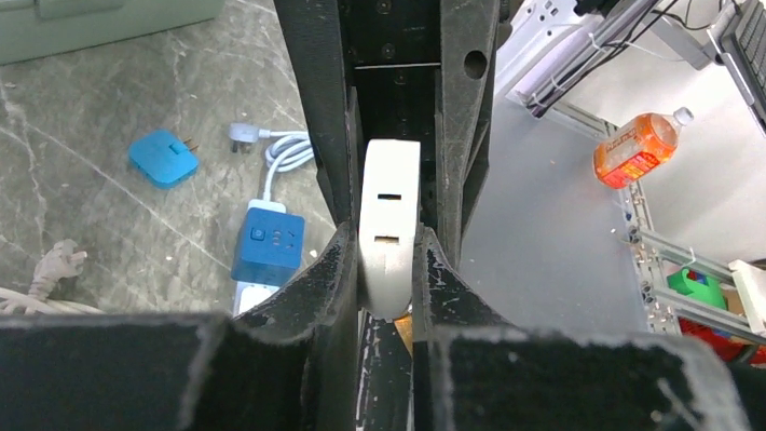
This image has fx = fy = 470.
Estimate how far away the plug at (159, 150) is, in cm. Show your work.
Physical size: about 6.9 cm
Opposite edges: (145, 136), (186, 177)
Apparent size = sqrt((186 - 145)^2 + (177 - 136)^2) = 58 px
Distance = focal length * physical size / apparent size = 470 * 6.9 / 58 = 55.9 cm
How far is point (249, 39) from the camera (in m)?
0.715
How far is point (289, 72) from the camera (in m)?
0.717
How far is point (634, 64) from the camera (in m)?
1.018
